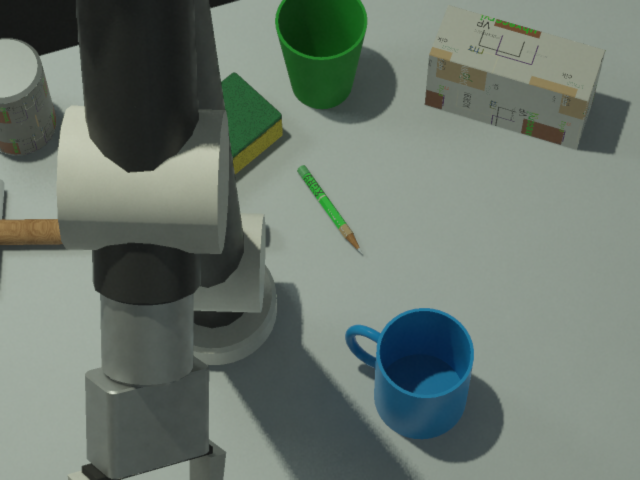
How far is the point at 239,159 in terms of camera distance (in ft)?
5.883

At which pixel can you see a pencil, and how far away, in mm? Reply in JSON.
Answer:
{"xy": [328, 206], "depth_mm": 1785}

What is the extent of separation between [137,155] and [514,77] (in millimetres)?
740

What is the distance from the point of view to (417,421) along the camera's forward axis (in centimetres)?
164.4

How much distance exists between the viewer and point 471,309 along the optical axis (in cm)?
174.4

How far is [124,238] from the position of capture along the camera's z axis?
1108 millimetres

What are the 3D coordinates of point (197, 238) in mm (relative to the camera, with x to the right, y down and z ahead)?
(-75, -1, 1105)

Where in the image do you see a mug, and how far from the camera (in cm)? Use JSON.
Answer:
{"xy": [418, 367], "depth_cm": 171.3}

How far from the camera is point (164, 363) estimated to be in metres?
1.148

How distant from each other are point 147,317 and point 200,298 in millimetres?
487

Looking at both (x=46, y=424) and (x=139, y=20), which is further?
(x=46, y=424)

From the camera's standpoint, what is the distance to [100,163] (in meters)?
1.089

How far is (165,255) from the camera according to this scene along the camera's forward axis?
3.666 feet

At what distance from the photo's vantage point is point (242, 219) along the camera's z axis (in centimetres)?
162.8

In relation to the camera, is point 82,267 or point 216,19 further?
point 216,19

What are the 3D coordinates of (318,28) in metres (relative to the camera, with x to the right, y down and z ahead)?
(-0.002, -0.215, 1.832)

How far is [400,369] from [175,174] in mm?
666

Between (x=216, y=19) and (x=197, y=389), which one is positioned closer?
(x=197, y=389)

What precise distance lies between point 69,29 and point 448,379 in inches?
36.38
